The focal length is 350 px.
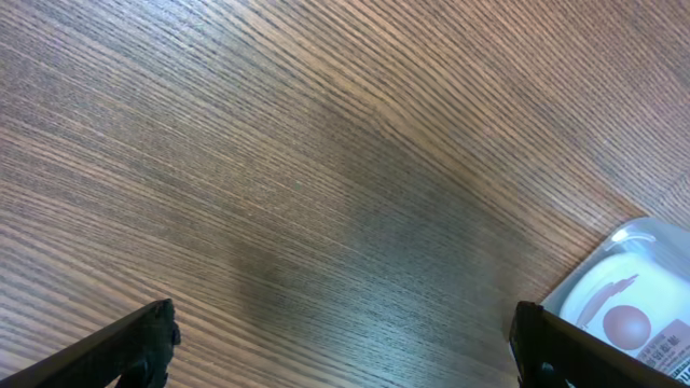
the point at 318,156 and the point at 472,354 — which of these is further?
the point at 472,354

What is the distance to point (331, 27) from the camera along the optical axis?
0.138 m

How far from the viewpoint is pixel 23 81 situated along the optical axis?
0.131 m

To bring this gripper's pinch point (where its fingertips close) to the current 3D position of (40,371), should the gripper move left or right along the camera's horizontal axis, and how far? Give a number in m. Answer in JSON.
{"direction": "left", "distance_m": 0.051}

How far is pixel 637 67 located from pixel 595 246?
0.315ft

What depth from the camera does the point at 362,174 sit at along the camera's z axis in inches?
6.42

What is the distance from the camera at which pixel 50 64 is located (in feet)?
0.428

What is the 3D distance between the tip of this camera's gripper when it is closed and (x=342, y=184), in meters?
0.079

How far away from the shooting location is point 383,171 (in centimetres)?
16.4

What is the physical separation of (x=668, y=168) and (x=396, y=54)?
16.2cm

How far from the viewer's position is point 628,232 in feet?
0.642

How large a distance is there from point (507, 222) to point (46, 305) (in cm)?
23.4

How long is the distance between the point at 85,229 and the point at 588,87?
0.783ft

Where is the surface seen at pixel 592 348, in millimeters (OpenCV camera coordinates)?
(47, 30, 67)

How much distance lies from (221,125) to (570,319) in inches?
8.14

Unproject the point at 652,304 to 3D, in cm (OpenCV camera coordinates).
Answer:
(16.0, 5.7, 18.0)

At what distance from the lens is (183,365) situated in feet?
0.633

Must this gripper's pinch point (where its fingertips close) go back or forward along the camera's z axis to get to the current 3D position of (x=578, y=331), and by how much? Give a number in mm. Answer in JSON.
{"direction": "back", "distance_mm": 22}

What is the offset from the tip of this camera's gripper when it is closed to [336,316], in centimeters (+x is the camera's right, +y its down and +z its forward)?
(-0.4, 3.3, 9.7)

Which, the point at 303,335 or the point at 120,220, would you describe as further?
the point at 303,335

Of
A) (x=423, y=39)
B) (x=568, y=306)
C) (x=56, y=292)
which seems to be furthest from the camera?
(x=568, y=306)

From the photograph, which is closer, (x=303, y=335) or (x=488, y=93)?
(x=488, y=93)

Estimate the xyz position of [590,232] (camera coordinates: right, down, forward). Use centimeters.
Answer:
(13.6, 2.1, 19.3)

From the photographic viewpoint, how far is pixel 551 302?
0.206 metres

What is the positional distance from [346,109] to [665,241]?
0.670 ft

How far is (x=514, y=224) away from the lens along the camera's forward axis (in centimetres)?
18.5

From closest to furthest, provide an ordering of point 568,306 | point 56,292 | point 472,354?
point 56,292, point 568,306, point 472,354
